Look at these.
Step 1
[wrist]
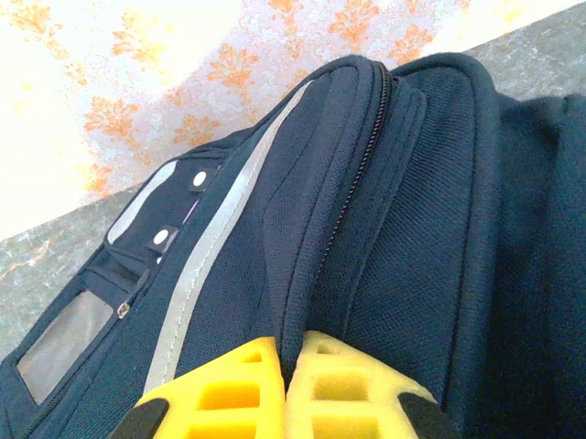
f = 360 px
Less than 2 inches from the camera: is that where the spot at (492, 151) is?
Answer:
no
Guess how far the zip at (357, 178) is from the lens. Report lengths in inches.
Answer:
About 3.8 inches.
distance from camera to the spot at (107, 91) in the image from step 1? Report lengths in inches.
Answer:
Maybe 14.3 inches.
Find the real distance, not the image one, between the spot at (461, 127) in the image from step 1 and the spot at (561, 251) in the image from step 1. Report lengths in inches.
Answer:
Just about 1.6 inches.
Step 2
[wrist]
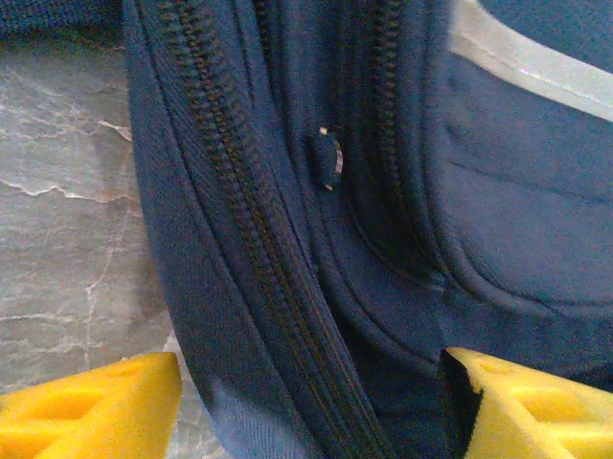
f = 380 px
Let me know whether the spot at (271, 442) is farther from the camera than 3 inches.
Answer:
yes
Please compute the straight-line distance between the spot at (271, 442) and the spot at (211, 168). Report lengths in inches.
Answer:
About 2.6 inches.
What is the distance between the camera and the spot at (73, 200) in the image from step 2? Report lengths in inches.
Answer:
The depth is 3.9 inches.
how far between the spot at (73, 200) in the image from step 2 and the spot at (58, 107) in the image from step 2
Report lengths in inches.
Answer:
1.0 inches
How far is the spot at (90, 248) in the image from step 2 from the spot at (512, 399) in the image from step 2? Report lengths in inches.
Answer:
Approximately 4.1 inches.
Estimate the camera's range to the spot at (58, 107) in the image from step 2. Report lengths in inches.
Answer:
Around 3.9 inches.
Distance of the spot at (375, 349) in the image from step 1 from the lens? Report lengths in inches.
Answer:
Maybe 3.3 inches.
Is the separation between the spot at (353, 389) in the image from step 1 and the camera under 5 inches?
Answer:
yes
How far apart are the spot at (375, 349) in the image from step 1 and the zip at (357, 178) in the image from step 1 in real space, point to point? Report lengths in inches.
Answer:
1.7 inches
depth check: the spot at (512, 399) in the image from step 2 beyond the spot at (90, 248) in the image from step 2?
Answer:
no
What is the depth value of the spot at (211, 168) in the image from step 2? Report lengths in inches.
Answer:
3.0 inches from the camera.
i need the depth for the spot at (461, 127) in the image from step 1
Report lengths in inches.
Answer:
Depth: 3.9 inches.
